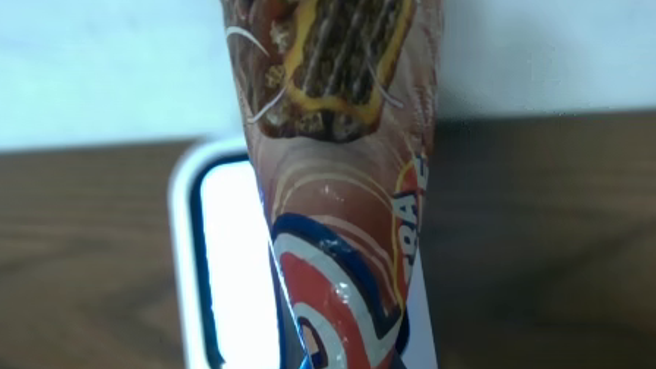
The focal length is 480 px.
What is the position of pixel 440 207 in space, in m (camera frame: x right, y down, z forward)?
(0.061, 0.012, 0.254)

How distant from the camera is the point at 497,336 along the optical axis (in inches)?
8.67

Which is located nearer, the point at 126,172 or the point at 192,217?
the point at 192,217

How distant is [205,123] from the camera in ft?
0.882

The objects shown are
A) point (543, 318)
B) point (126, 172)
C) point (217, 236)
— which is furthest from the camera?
point (126, 172)

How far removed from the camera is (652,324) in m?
0.213

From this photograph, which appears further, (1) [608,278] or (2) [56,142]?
(2) [56,142]

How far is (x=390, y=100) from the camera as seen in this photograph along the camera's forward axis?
7.2 cm

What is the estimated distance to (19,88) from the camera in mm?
245

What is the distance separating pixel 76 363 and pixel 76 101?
0.443 ft

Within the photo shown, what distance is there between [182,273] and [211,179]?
35mm

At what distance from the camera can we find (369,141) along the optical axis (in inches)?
2.76

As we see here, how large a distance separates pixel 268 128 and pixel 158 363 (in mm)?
204

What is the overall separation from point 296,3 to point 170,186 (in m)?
0.228

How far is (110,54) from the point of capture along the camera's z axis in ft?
0.729

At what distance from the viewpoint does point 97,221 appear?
0.277 meters

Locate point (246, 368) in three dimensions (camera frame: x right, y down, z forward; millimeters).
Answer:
(-28, 64, 162)

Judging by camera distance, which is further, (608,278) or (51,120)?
(51,120)

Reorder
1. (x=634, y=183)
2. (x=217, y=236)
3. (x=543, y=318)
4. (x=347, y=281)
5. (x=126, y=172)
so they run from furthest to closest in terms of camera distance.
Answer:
(x=126, y=172)
(x=634, y=183)
(x=543, y=318)
(x=217, y=236)
(x=347, y=281)

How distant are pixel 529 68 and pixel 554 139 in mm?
59

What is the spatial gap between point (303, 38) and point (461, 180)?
0.204 metres

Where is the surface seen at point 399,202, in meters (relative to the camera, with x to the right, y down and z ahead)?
(0.011, 0.003, 0.070)

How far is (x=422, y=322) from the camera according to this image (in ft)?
0.526
